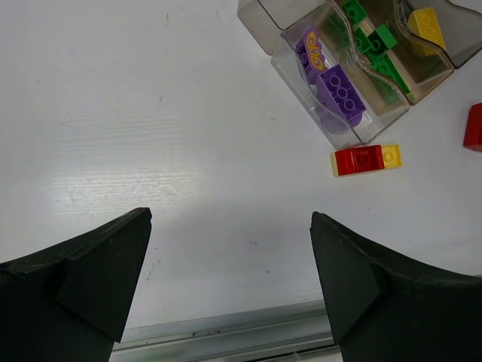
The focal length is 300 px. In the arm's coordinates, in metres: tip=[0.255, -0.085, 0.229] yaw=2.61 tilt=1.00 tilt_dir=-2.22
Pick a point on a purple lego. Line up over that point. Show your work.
Purple lego: at (337, 92)
Spot straight below the gripper: (205, 215)
Error right in the picture ≈ 0.144 m
Error up in the picture ≈ 0.143 m
Picture right, in the arm's axes = (cos(yaw), sin(yaw)) = (cos(2.61), sin(2.61)) = (-0.862, 0.507)
Picture up, in the arm's axes = (-sin(yaw), cos(yaw)) = (-0.507, -0.862)
Move = error right × picture right + error up × picture up = 0.144 × (-0.862, 0.507) + 0.143 × (-0.507, -0.862) = (-0.197, -0.050) m
Goal = tip + move = (0.255, -0.085) + (-0.197, -0.050) = (0.058, -0.135) m
Distance to move = √((-0.197)² + (-0.050)²) = 0.203 m
Lined up before the move (within 0.02 m)? 0.203 ≥ 0.02, so no
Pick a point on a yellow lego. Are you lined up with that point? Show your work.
Yellow lego: at (392, 157)
Spot straight below the gripper: (205, 215)
Error right in the picture ≈ 0.249 m
Error up in the picture ≈ 0.079 m
Picture right, in the arm's axes = (cos(yaw), sin(yaw)) = (cos(2.61), sin(2.61)) = (-0.862, 0.507)
Picture up, in the arm's axes = (-sin(yaw), cos(yaw)) = (-0.507, -0.862)
Move = error right × picture right + error up × picture up = 0.249 × (-0.862, 0.507) + 0.079 × (-0.507, -0.862) = (-0.255, 0.058) m
Goal = tip + move = (0.255, -0.085) + (-0.255, 0.058) = (0.000, -0.027) m
Distance to move = √((-0.255)² + 0.058²) = 0.262 m
Lined up (within 0.02 m)? 0.262 ≥ 0.02, so no
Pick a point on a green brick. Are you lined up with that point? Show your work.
Green brick: at (355, 13)
Spot straight below the gripper: (205, 215)
Error right in the picture ≈ 0.190 m
Error up in the picture ≈ 0.267 m
Picture right, in the arm's axes = (cos(yaw), sin(yaw)) = (cos(2.61), sin(2.61)) = (-0.862, 0.507)
Picture up, in the arm's axes = (-sin(yaw), cos(yaw)) = (-0.507, -0.862)
Move = error right × picture right + error up × picture up = 0.190 × (-0.862, 0.507) + 0.267 × (-0.507, -0.862) = (-0.299, -0.134) m
Goal = tip + move = (0.255, -0.085) + (-0.299, -0.134) = (-0.044, -0.219) m
Distance to move = √((-0.299)² + (-0.134)²) = 0.328 m
Lined up (within 0.02 m)? 0.328 ≥ 0.02, so no
